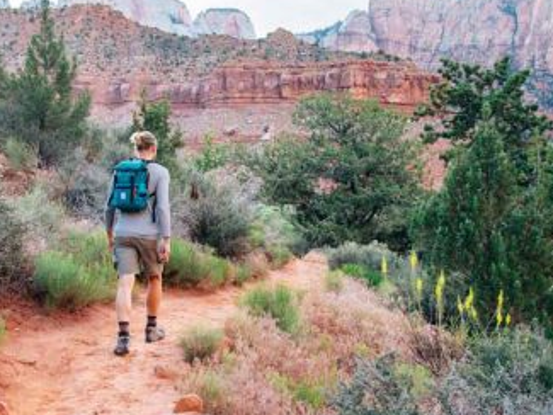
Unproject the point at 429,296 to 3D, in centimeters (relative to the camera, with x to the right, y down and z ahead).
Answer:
(195, 112, 955)

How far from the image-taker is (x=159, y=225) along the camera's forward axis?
7.24 metres

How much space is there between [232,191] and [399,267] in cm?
339

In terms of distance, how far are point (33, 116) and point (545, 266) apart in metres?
11.2

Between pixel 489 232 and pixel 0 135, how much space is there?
1009 centimetres

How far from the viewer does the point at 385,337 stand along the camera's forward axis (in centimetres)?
822

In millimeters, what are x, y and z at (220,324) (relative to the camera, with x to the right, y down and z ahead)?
(-609, 1259, 8277)

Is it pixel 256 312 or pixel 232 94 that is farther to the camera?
pixel 232 94

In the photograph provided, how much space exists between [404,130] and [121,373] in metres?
19.4

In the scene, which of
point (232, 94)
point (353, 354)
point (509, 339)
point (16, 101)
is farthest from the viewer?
point (232, 94)

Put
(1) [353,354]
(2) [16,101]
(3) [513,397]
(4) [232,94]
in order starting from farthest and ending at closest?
(4) [232,94]
(2) [16,101]
(1) [353,354]
(3) [513,397]

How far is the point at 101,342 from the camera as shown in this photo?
7400mm

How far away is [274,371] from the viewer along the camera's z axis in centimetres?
648

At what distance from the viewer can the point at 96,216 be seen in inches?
460

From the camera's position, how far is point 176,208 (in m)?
12.2

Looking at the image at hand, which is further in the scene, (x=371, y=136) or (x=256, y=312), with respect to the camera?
(x=371, y=136)

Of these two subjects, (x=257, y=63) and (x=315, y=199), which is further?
(x=257, y=63)

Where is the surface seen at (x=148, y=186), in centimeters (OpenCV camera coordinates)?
(-122, -21, 718)

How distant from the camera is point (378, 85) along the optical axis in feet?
200

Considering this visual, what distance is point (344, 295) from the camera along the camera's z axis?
10.5m

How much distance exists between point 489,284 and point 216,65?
59.0m

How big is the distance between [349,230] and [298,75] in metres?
42.8

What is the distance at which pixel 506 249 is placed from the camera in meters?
7.96
